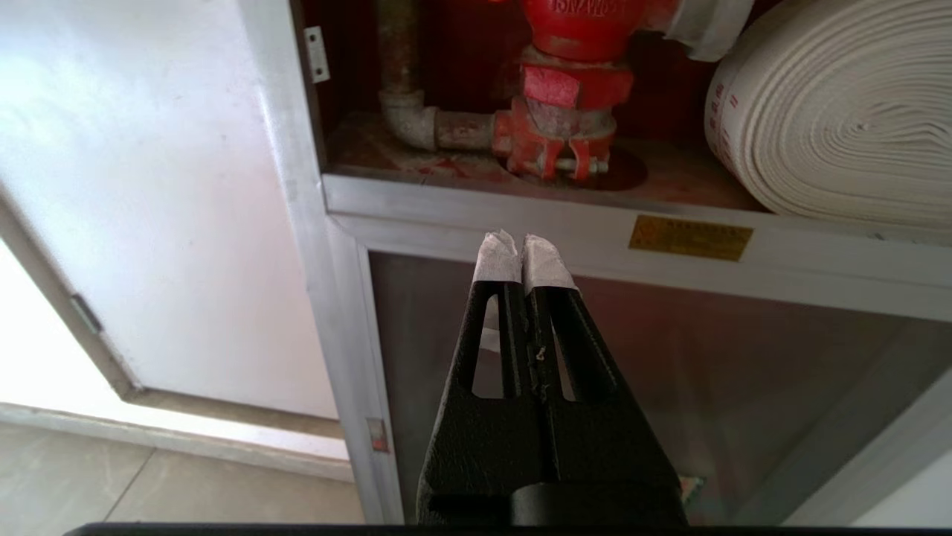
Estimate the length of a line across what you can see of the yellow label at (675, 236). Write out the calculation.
Real span: about 9.3 cm
Opposite edges: (632, 231), (748, 245)
Apparent span = sqrt((748 - 632)^2 + (245 - 231)^2) = 117 px
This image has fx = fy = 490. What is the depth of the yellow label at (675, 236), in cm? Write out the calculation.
Depth = focal length * real span / apparent span = 490 * 9.3 / 117 = 38.9 cm
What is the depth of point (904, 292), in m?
0.400
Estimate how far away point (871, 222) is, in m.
0.399
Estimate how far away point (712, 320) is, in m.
0.455
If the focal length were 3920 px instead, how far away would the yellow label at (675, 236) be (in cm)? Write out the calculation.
Depth = focal length * real span / apparent span = 3920 * 9.3 / 117 = 311.6 cm
